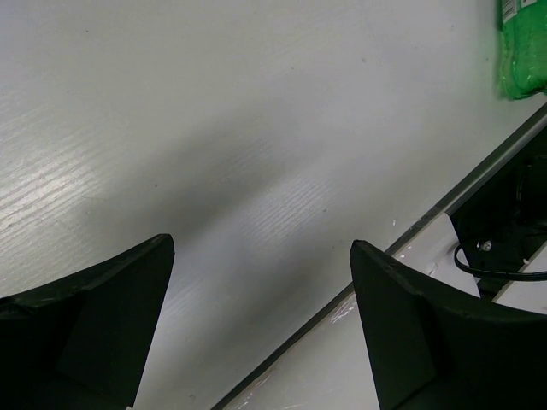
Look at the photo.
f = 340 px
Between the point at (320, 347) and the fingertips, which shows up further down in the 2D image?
the point at (320, 347)
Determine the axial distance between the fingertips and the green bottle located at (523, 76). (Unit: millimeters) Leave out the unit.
191
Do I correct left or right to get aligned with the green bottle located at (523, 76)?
right
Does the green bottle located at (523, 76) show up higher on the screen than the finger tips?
yes
